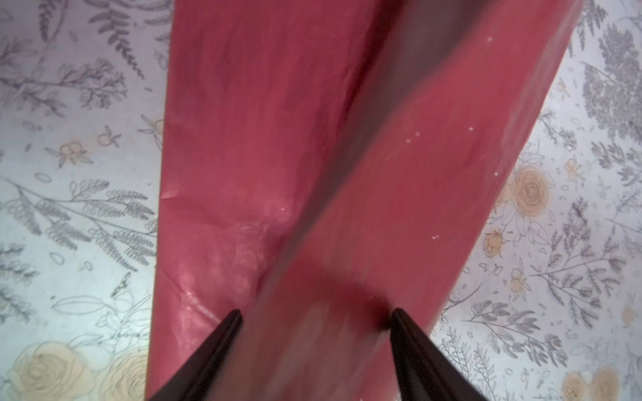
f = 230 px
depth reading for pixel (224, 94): 12.0 cm
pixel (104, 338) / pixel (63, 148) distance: 9.0 cm
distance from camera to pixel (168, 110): 12.0 cm
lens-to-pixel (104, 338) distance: 11.2 cm
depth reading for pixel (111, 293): 11.3 cm
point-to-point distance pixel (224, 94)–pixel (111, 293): 11.1 cm
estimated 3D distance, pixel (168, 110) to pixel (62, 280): 9.3 cm
